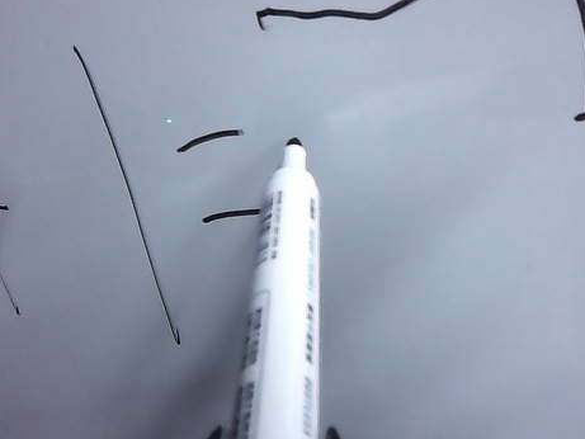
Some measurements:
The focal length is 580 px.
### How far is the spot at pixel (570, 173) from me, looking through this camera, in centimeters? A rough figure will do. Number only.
15

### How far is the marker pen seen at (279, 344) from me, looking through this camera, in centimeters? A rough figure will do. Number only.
10

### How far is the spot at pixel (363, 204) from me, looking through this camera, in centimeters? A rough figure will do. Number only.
18

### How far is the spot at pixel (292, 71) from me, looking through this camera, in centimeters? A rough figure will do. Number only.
16

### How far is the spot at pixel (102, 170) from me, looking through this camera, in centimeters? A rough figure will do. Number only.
22

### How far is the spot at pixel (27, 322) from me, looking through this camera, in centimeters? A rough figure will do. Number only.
30

